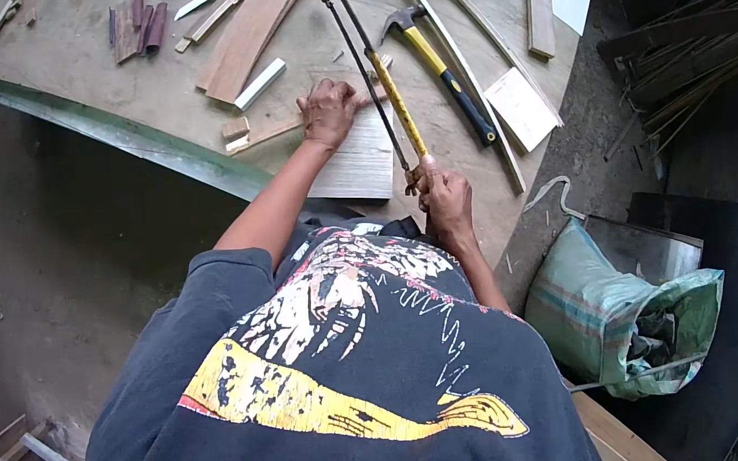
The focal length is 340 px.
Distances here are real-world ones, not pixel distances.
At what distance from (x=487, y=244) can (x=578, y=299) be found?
0.726 meters

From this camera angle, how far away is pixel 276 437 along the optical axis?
0.130 m

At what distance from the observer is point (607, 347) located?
813mm

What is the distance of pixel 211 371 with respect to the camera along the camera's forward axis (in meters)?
0.144

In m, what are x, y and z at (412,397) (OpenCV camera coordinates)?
(0.025, 0.089, 0.167)

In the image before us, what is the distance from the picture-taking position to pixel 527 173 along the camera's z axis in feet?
1.811

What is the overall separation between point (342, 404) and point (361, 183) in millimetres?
392

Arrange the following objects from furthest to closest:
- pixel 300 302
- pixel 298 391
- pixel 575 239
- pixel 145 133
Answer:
pixel 575 239 > pixel 145 133 > pixel 300 302 > pixel 298 391

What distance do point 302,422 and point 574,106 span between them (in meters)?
1.799

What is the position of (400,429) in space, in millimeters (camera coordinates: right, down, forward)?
(18, 102, 152)

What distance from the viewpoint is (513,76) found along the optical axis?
52.2cm

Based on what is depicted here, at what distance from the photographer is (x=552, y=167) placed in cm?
136.6

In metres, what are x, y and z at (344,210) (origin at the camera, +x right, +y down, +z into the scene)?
(-0.039, -0.032, 0.542)

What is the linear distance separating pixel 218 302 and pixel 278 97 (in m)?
0.395

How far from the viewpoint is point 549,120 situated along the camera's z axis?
537 mm

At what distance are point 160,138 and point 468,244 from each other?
21.11 inches

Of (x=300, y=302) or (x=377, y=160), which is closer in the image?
(x=300, y=302)

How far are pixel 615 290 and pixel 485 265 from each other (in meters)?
0.943

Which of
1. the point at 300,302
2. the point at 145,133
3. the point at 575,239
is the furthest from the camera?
the point at 575,239

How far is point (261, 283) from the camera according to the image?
26.2cm

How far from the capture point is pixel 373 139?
1.676 feet

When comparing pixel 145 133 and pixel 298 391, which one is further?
pixel 145 133
